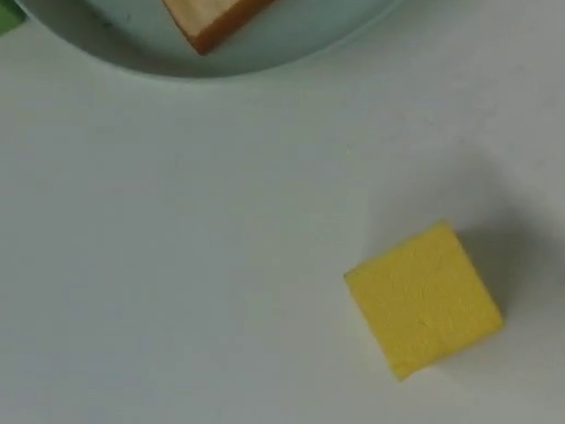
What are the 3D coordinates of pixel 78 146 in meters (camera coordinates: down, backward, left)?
(-0.024, -0.355, 0.073)

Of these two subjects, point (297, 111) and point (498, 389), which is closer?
point (498, 389)

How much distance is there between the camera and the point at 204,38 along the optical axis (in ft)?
1.10

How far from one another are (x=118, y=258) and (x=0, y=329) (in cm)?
5.1

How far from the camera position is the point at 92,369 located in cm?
34.0

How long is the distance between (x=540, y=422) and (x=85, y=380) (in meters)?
0.15

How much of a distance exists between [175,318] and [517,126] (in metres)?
0.13

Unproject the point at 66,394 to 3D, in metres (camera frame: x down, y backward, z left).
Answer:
(0.064, -0.340, 0.076)

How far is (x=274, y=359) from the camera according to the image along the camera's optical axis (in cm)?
32.9

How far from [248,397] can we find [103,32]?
0.14 meters

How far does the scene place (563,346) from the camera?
12.35 inches

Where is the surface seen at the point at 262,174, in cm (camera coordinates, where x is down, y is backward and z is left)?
(-1.3, -34.1, 0.7)

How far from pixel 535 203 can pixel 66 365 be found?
167 mm

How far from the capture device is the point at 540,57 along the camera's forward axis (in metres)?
0.33

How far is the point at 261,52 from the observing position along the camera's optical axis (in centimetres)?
34.2

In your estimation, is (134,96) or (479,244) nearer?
(479,244)

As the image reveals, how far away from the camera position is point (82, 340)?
1.123 ft

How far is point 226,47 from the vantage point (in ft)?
1.13

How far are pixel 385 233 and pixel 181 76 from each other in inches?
3.38

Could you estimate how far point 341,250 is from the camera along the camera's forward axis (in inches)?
13.04
